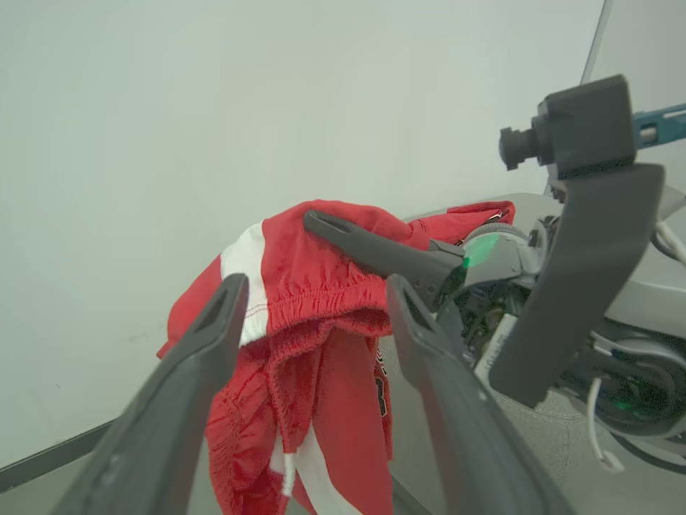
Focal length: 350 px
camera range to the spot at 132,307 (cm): 55.4
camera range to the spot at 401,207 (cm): 100.1
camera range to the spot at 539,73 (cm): 124.3
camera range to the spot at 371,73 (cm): 73.9
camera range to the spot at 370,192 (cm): 88.4
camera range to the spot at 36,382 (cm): 47.9
